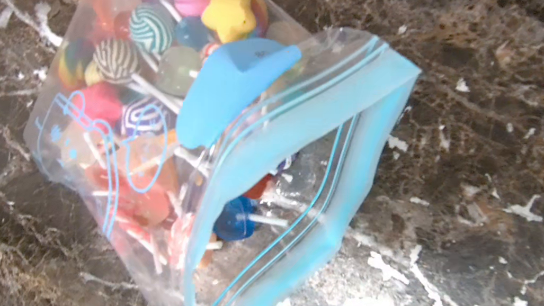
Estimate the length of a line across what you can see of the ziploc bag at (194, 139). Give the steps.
Real span ≈ 16.8 cm
Opposite edges: (61, 47), (340, 240)
Span in the image = √((340 - 61)² + (240 - 47)²) = 339 px
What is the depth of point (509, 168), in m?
0.146
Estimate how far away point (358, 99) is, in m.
0.110
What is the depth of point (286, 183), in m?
0.170
